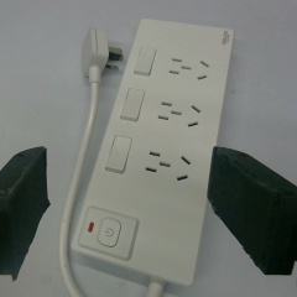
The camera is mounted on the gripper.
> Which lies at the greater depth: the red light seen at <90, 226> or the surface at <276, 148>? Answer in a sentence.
The surface at <276, 148>, it's more distant.
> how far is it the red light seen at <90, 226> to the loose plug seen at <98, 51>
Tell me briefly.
Roughly 14.7 cm.
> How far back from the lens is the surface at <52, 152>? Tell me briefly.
23.1 cm or so.
